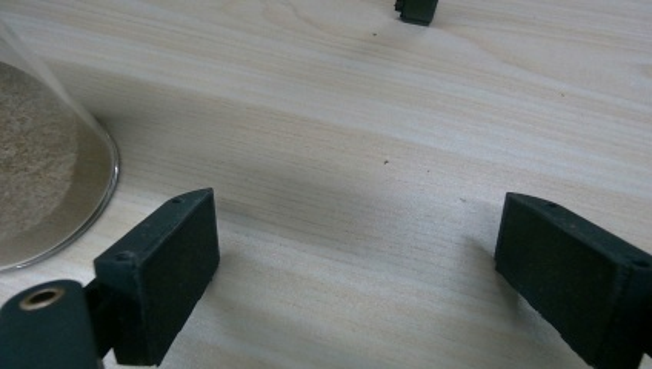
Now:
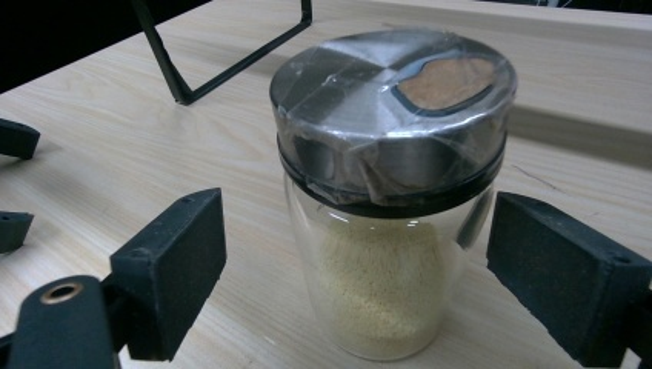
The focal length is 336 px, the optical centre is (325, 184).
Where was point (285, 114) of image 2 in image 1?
out of view
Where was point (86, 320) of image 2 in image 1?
on the gripper
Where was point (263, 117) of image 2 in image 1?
out of view
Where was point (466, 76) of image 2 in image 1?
out of view
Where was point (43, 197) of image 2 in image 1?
out of view
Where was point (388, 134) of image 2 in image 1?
out of view
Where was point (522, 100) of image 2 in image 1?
out of view
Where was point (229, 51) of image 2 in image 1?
out of view
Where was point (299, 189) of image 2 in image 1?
out of view
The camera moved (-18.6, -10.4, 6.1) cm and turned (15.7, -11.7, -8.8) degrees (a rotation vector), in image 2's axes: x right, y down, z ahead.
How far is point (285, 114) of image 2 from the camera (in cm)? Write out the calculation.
In image 1: out of view, so can't triangulate
Estimated depth ≈ 6.7 cm
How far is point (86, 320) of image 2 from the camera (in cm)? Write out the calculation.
In image 1: it moves with the camera, so can't triangulate
Estimated depth ≈ 5.2 cm
